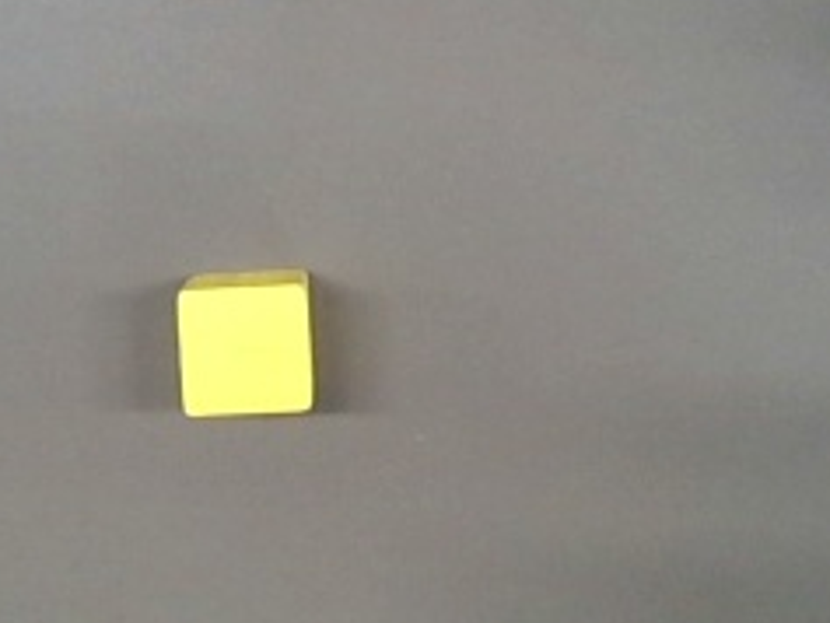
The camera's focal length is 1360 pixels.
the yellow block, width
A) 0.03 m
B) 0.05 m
B

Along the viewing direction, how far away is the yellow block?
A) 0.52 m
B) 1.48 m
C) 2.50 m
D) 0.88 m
A

